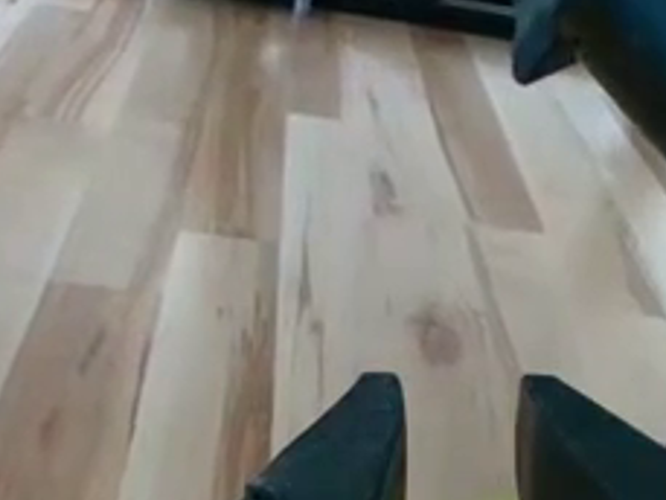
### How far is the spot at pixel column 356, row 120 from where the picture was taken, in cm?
approx. 55.0 centimetres

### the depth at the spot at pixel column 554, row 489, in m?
approx. 0.086 metres

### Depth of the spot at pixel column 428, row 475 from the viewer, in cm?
approx. 31.4 centimetres

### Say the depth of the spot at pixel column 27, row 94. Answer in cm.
approx. 50.6 centimetres

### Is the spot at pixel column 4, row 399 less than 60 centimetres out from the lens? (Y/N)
Y

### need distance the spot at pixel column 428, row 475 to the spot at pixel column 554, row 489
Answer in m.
approx. 0.234 metres

